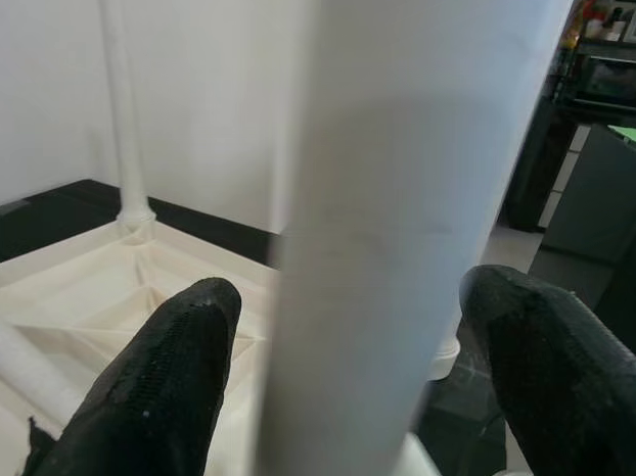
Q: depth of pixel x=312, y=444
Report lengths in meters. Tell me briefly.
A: That's 0.090 m.
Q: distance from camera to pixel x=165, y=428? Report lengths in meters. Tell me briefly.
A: The depth is 0.063 m.
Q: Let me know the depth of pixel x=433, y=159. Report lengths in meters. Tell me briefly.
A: I'd estimate 0.070 m.
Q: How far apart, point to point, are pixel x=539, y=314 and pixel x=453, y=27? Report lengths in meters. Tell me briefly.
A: roughly 0.050 m
